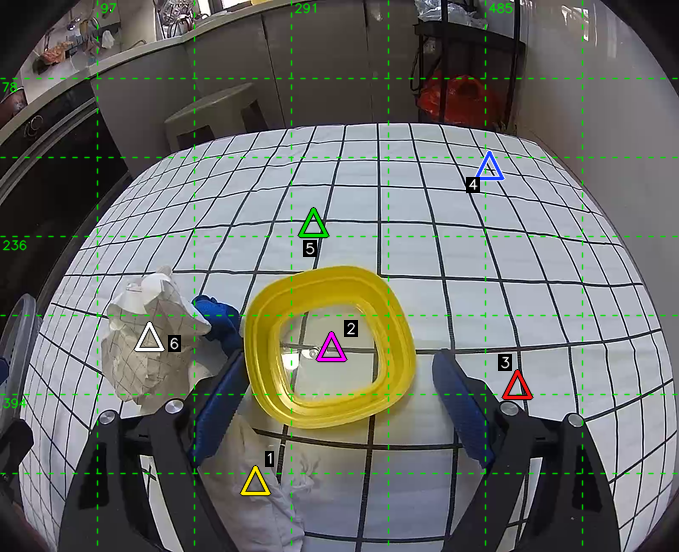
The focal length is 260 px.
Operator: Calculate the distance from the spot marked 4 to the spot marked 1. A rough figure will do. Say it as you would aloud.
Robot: three hundred twelve millimetres
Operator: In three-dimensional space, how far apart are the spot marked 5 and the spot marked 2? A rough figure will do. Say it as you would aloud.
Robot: ninety-five millimetres
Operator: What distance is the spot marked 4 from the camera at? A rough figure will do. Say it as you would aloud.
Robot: two hundred seventeen millimetres
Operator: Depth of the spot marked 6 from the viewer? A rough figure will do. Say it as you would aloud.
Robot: eighty millimetres
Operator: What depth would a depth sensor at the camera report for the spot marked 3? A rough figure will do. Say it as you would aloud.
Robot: one hundred three millimetres
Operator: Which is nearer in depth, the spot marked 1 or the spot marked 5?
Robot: the spot marked 1
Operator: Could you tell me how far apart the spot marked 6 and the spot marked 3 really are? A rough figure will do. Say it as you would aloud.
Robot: one hundred sixty-eight millimetres
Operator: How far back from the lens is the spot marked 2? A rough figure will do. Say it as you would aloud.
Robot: one hundred twenty-nine millimetres
